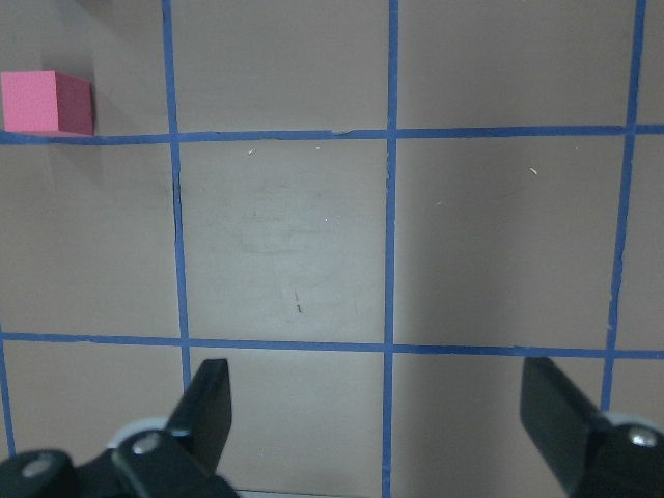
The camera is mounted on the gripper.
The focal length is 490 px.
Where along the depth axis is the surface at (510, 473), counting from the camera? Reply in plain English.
From the viewpoint of this photo, the surface at (510, 473) is 56.2cm away.
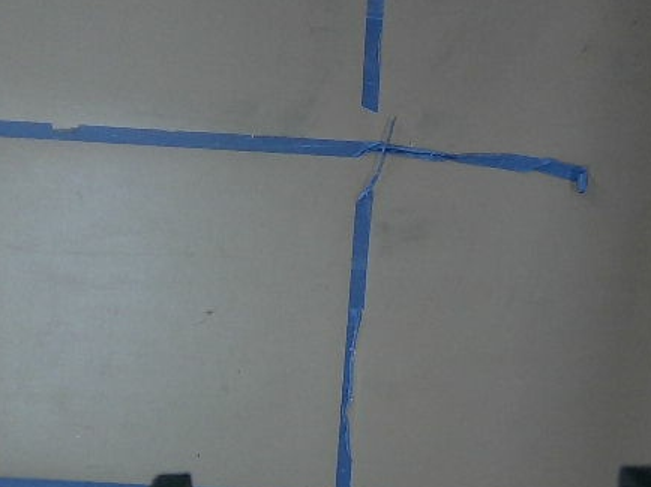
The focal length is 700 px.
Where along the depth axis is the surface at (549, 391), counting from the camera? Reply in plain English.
From the viewpoint of this photo, the surface at (549, 391) is 45.3cm away.
